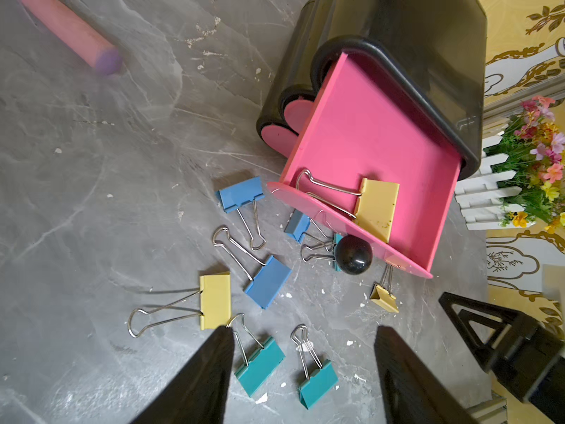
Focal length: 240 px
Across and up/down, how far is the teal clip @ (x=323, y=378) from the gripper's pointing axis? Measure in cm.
3.0 centimetres right and 22.7 centimetres down
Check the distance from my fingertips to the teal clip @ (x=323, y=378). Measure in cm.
25.5 centimetres
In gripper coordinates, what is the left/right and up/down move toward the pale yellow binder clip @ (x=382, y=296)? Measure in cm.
13.0 centimetres right and 20.0 centimetres down
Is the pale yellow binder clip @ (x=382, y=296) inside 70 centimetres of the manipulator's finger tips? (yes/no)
yes
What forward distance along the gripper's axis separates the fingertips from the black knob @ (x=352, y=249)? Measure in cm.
9.0 centimetres
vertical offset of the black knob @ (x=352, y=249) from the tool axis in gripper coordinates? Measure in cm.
2.5 centimetres down
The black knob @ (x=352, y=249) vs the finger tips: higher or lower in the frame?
higher
